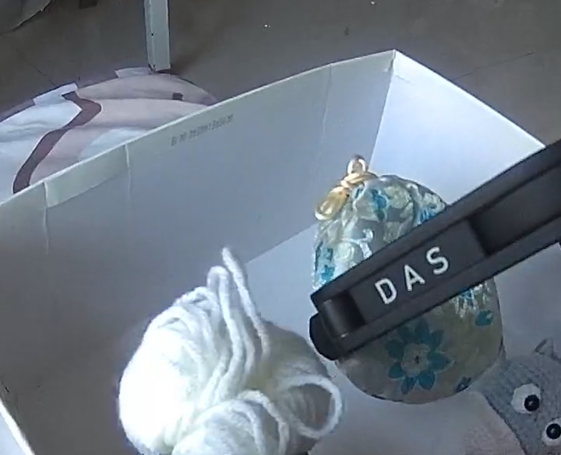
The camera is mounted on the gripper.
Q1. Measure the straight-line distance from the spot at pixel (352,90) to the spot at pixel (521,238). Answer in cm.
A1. 21.2cm

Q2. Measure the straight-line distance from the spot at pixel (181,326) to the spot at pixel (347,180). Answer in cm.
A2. 13.2cm

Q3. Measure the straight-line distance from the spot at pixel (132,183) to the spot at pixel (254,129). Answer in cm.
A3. 6.9cm

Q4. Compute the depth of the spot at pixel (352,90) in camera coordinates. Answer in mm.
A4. 318mm

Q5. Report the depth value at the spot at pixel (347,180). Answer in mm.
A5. 247mm

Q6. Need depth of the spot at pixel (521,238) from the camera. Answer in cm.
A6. 12.1cm

